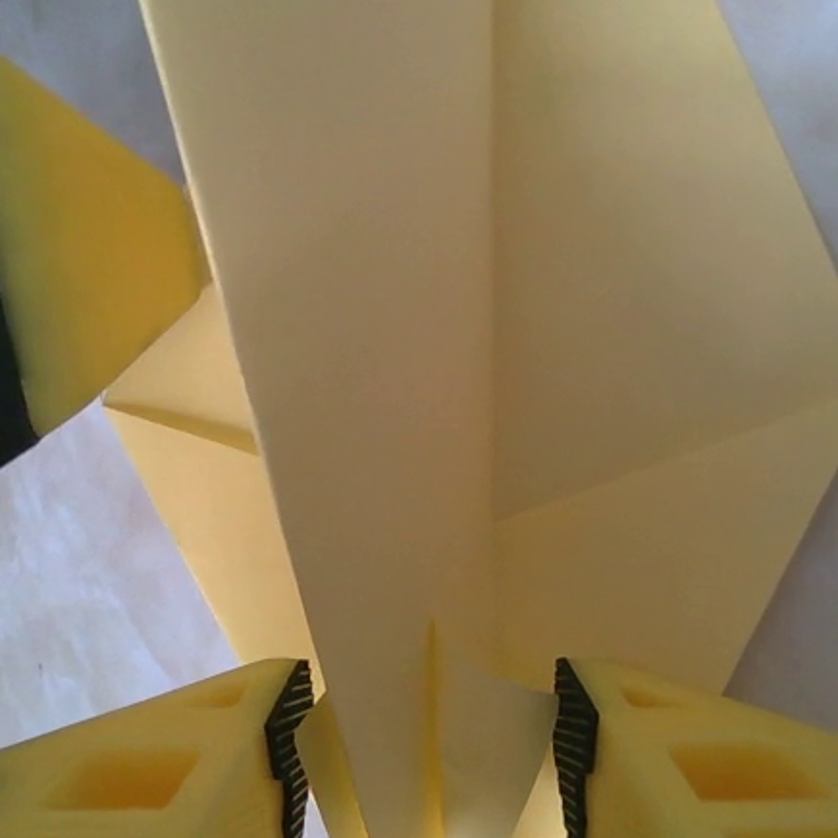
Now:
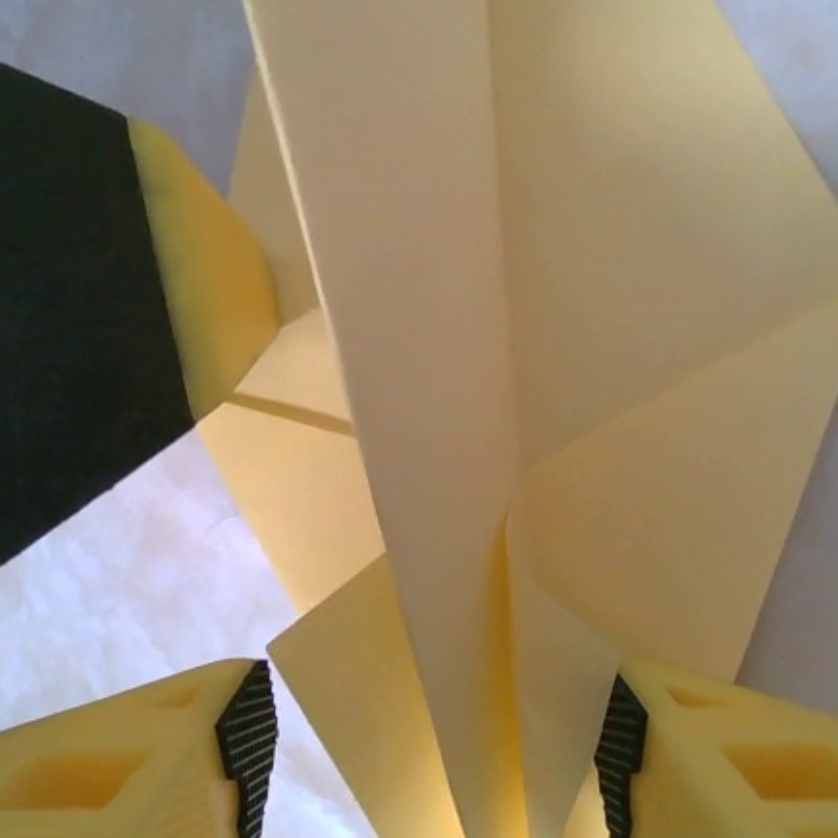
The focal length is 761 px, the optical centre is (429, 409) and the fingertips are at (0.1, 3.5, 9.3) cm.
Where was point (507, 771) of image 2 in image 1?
[435, 828]
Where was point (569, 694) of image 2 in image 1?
[497, 756]
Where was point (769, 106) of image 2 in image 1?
[786, 178]
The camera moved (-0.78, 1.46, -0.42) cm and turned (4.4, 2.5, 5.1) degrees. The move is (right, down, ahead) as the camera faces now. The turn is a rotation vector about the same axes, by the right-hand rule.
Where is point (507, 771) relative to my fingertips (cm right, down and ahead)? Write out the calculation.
In image 1: (435, 828)
Lens distortion: small
Corrected for the turn = (435, 828) rotated by (-4.4, -2.5, -5.1) degrees = (443, 907)
Disparity in y = 907 − 771 = 136 px
Pixels from centre = 907 − 409 = 498 px
Depth = (focal length × move down − pixels from centre × move ahead) ÷ disparity = (761 × 1.46 − 498 × (-0.42)) ÷ 136 = (1111.06 − (-209.16)) ÷ 136 = 1320.22 ÷ 136 = 9.7 cm
Right of the camera = (x − centre x) × depth ÷ focal length = (507 − 429) × 9.7 ÷ 761 = 1.0 cm
Down from the camera = (y − centre y) × depth ÷ focal length = (771 − 409) × 9.7 ÷ 761 = 4.6 cm
Offset = (right, down, depth) − fingertips = (1.0, 4.6, 9.7) − (0.1, 3.5, 9.3) = (0.9, 1.1, 0.4) cm
Between the fingers? maybe
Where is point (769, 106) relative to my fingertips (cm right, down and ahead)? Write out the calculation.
In image 1: (786, 178)
Lens distortion: small
Corrected for the turn = (786, 178) rotated by (-4.4, -2.5, -5.1) degrees = (721, 216)
Disparity in y = 216 − 106 = 110 px
Pixels from centre = 216 − 409 = -193 px
Depth = (focal length × move down − pixels from centre × move ahead) ÷ disparity = (761 × 1.46 − (-193) × (-0.42)) ÷ 110 = (1111.06 − 81.06) ÷ 110 = 1030 ÷ 110 = 9.4 cm
Right of the camera = (x − centre x) × depth ÷ focal length = (769 − 429) × 9.4 ÷ 761 = 4.2 cm
Down from the camera = (y − centre y) × depth ÷ focal length = (106 − 409) × 9.4 ÷ 761 = -3.7 cm
Offset = (right, down, depth) − fingertips = (4.2, -3.7, 9.4) − (0.1, 3.5, 9.3) = (4.1, -7.2, 0.1) cm
Between the fingers? no
